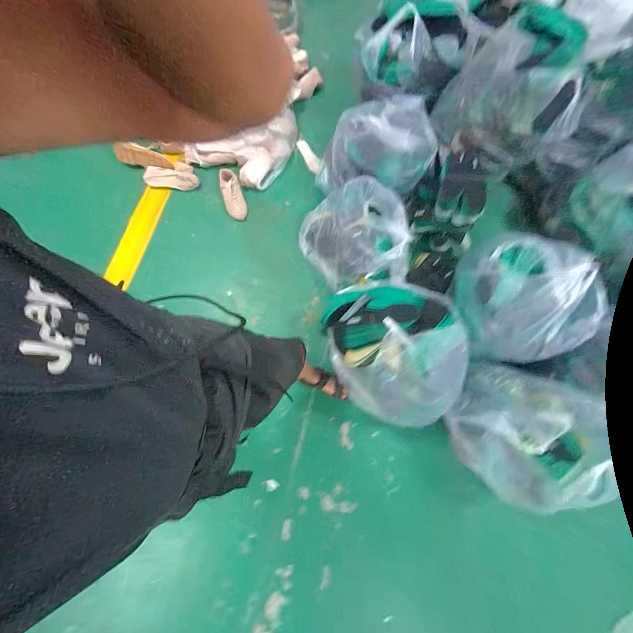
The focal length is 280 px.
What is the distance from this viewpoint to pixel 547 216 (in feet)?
4.344

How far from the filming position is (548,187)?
1.292 m

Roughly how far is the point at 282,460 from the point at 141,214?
140.1 cm

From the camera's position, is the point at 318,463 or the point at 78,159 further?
the point at 78,159

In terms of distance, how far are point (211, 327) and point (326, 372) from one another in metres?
0.785

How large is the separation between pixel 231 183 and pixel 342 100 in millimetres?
797

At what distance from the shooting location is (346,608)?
1056 mm

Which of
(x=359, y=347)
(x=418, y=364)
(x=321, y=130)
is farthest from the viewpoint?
(x=321, y=130)

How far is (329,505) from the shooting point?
1.097m

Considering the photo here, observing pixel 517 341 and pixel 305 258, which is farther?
pixel 305 258

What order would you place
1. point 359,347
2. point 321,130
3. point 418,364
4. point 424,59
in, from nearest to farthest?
point 418,364, point 359,347, point 424,59, point 321,130

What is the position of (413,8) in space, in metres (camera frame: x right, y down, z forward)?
(0.411, -1.305, 1.163)

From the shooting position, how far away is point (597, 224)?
1.190m

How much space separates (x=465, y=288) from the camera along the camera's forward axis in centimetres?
103.8

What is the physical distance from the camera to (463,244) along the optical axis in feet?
4.287

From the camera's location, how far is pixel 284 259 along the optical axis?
1.404m

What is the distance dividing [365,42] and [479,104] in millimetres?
655

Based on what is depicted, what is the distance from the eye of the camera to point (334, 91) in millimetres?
1560

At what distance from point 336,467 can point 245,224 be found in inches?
48.68

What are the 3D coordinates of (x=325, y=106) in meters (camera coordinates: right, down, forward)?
(0.051, -1.224, 1.603)

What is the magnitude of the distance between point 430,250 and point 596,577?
4.813 ft

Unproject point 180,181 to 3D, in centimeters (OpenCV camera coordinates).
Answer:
(-69.2, -68.6, 139.8)

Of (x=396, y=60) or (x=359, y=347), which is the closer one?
(x=359, y=347)
